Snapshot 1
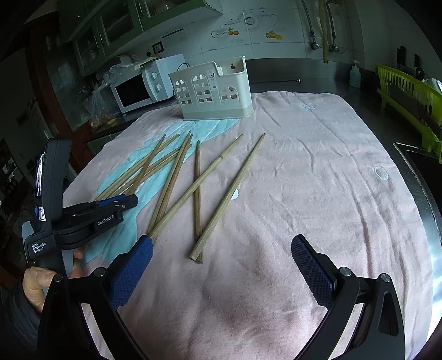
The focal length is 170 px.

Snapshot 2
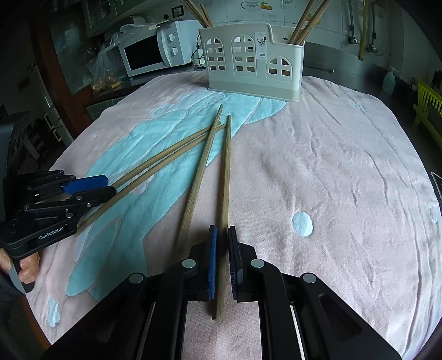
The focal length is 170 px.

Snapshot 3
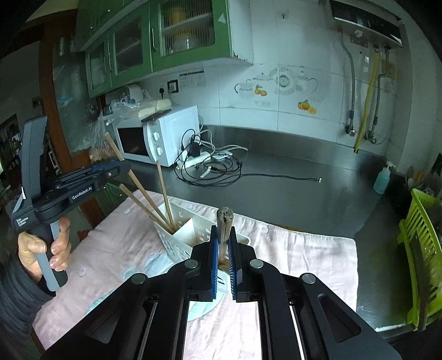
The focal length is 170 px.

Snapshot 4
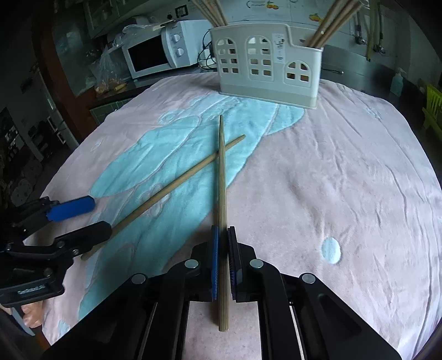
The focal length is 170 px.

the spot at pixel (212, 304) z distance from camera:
10 cm
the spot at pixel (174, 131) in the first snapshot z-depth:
40 cm
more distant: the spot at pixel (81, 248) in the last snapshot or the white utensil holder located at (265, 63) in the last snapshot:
the white utensil holder located at (265, 63) in the last snapshot
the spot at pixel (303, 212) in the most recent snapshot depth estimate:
13 cm
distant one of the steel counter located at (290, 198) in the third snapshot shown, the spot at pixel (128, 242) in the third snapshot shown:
the steel counter located at (290, 198) in the third snapshot shown
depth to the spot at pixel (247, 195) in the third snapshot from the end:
15 cm
